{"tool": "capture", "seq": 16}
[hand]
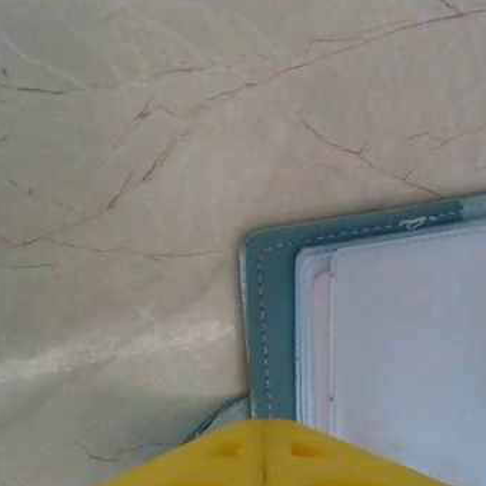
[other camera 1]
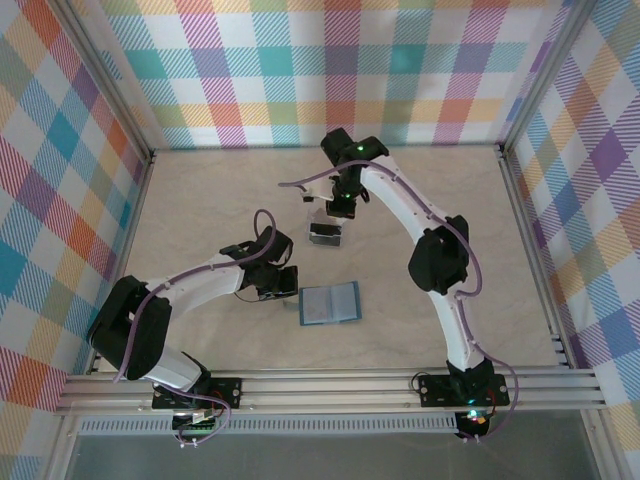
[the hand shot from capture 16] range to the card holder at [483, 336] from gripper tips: 7.9 cm
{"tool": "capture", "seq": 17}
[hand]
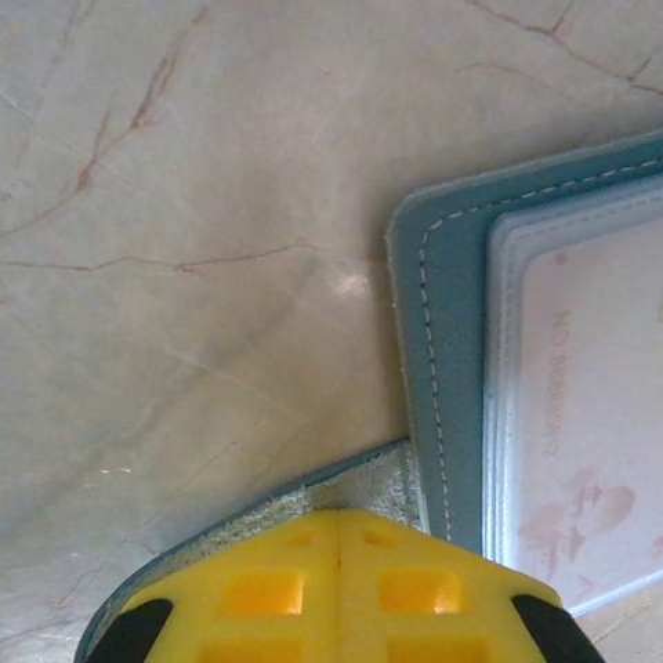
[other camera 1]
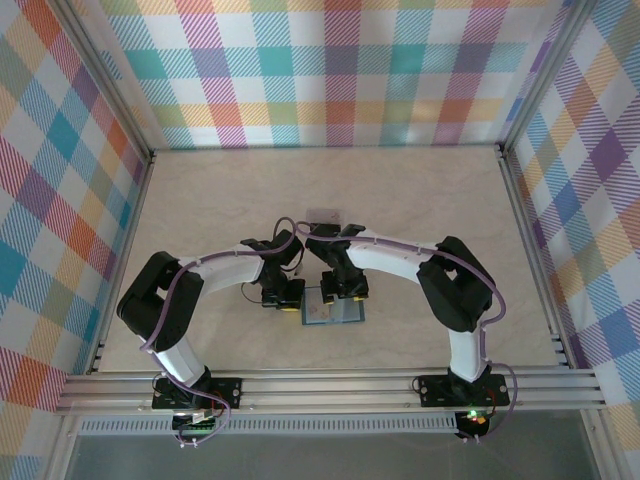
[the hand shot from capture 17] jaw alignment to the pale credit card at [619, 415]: 4.5 cm to the right / 2.2 cm up
